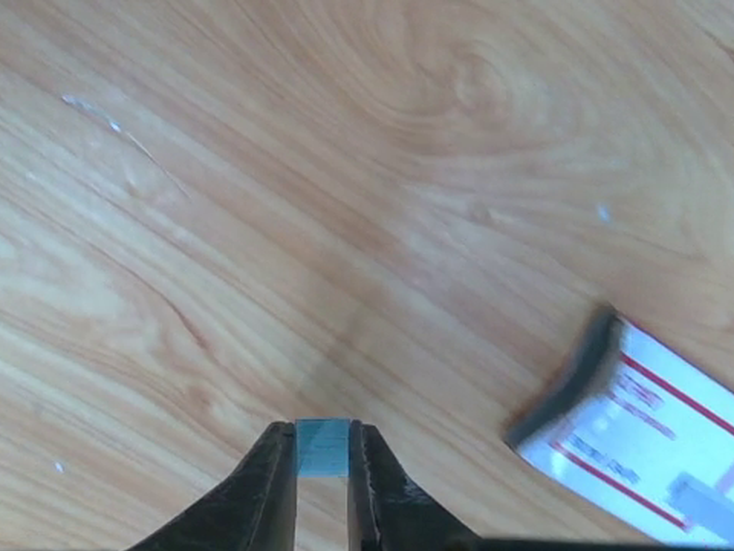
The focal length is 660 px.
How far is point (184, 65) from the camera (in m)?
0.13
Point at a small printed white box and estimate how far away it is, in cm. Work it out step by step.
Position in the image: (673, 452)
Endpoints: (628, 522), (722, 384)
Size in pixels = √((722 - 628)² + (522 - 384)²) = 167 px
Real size ≈ 3.9 cm
Depth = focal length · real size / size in pixels = 660 · 3.9 / 167 = 15.4 cm
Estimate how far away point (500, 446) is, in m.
0.16
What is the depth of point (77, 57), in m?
0.13
